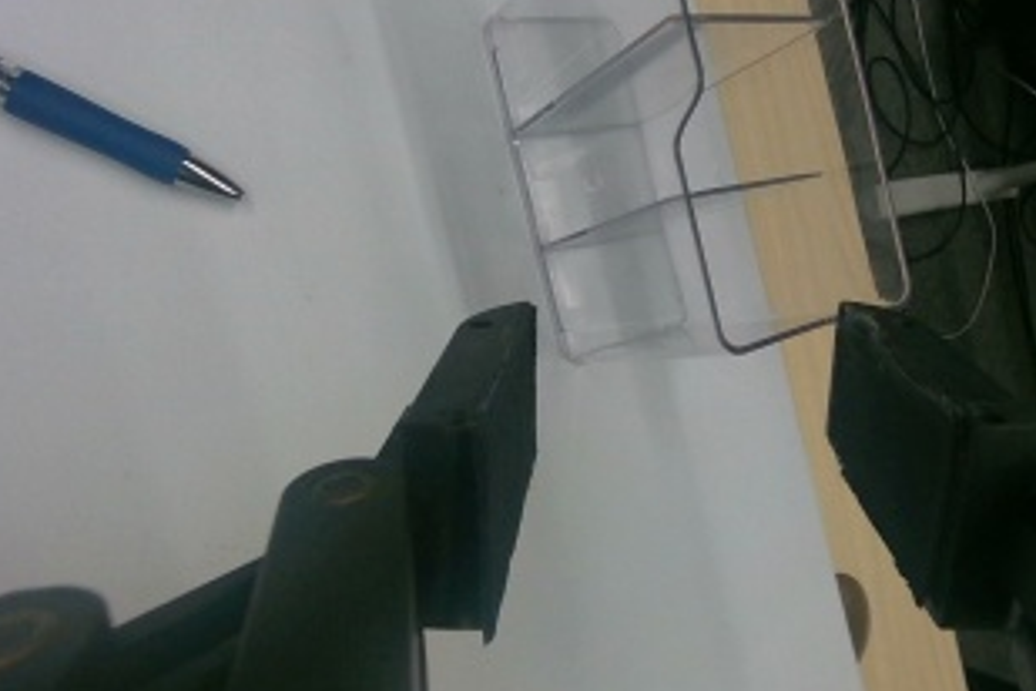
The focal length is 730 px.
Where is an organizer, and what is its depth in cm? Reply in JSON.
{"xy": [682, 88], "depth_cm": 17.9}
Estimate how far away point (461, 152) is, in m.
0.24
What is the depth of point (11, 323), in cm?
17.6
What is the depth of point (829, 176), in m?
0.22
